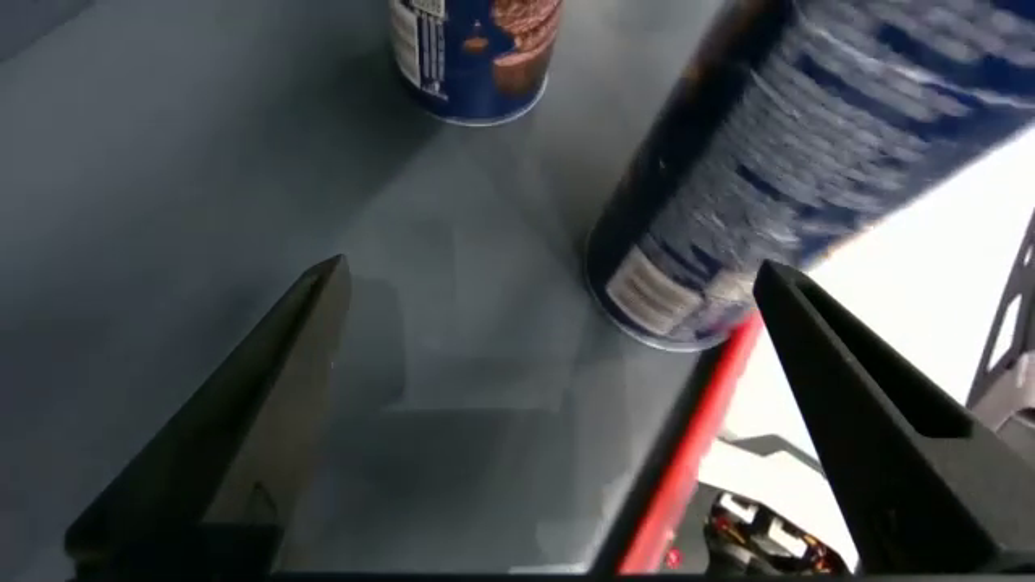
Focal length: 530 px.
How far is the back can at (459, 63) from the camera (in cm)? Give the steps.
True size ≈ 5.9 cm
Opposite edges: (397, 63), (549, 63)
Size in pixels = 549 − 397 = 152 px
Distance from the camera = focal length × true size ÷ size in pixels = 530 × 5.9 ÷ 152 = 20.6 cm
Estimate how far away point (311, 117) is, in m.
0.22
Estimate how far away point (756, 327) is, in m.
0.20
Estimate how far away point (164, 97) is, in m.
0.21
